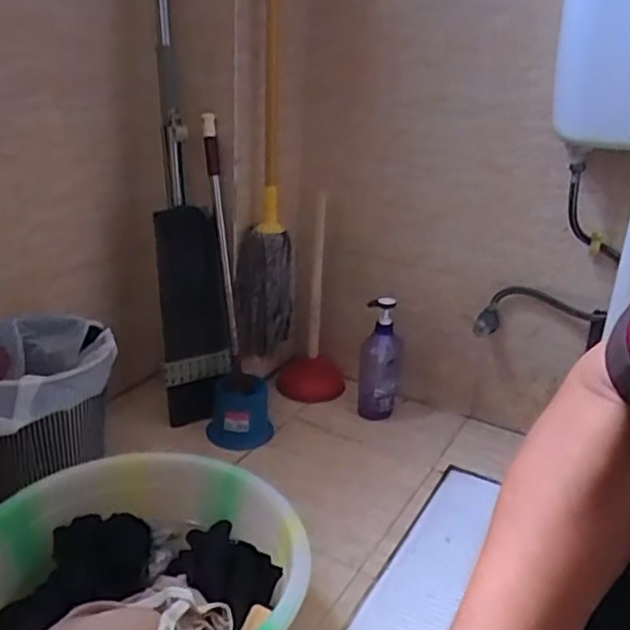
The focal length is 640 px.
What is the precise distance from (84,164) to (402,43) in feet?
2.014

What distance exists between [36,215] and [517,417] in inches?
37.77

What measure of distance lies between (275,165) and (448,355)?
1.674ft

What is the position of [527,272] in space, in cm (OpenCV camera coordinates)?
(39.1, -7.9, 117.3)

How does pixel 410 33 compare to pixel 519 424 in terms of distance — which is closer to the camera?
pixel 410 33

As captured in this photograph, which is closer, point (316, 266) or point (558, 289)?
point (558, 289)

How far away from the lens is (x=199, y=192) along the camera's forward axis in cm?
133.3

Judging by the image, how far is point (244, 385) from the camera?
1.247 metres

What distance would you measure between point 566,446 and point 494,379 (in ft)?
3.039

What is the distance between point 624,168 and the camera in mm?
1007

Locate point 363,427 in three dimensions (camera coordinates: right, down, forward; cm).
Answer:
(9.5, 22.1, 124.8)

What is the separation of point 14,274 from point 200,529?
0.508m

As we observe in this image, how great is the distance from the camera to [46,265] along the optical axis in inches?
42.46

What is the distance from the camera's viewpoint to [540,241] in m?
1.123

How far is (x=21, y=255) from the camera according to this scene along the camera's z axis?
3.354 feet

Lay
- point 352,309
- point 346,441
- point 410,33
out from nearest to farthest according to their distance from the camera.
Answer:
point 410,33
point 346,441
point 352,309

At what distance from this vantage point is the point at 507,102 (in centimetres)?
106.2

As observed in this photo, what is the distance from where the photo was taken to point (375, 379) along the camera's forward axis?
1.263 m

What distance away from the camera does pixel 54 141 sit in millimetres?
1059

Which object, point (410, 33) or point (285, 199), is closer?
point (410, 33)

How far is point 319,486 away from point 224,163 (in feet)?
1.940

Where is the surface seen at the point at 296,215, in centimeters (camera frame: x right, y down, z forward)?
(-3.8, -19.8, 127.5)

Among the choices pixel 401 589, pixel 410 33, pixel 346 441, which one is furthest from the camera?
pixel 346 441
